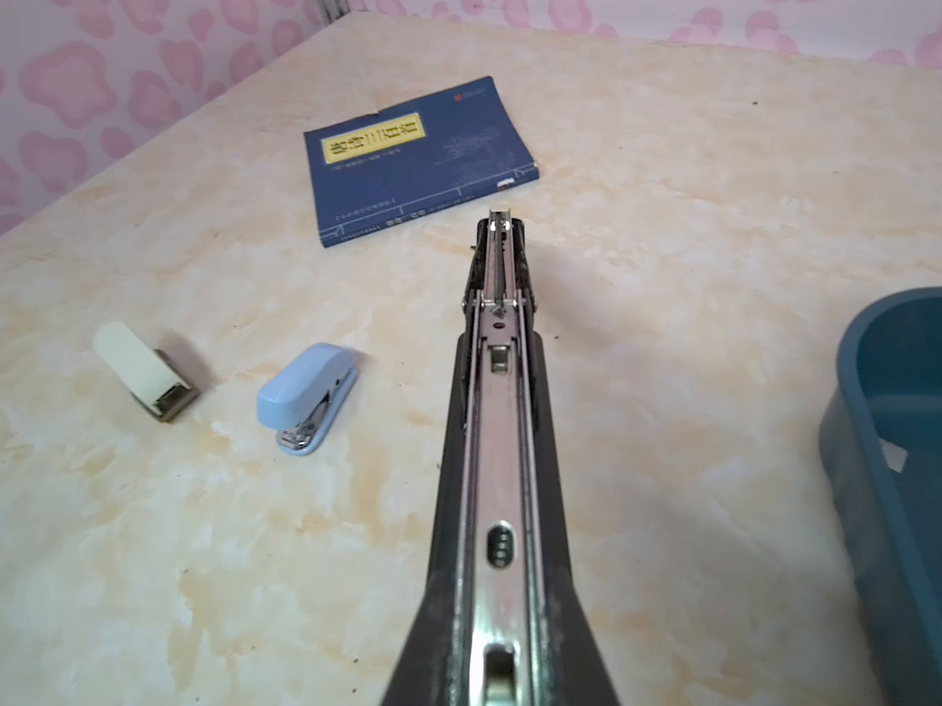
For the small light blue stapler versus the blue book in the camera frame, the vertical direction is down.
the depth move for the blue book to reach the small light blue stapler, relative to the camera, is closer
